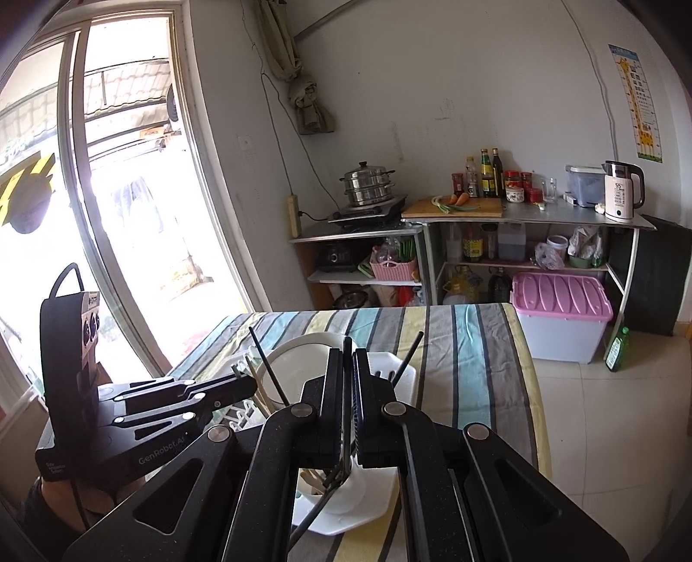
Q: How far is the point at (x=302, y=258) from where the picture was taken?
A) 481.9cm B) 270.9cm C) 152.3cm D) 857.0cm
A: C
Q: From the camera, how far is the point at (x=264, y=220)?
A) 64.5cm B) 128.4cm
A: B
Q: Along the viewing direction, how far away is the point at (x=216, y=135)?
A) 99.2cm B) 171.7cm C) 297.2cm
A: A
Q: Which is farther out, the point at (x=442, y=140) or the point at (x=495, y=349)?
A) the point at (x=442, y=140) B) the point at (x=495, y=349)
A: A
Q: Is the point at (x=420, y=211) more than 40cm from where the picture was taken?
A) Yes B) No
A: A
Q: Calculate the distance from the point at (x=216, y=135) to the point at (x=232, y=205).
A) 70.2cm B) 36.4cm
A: B
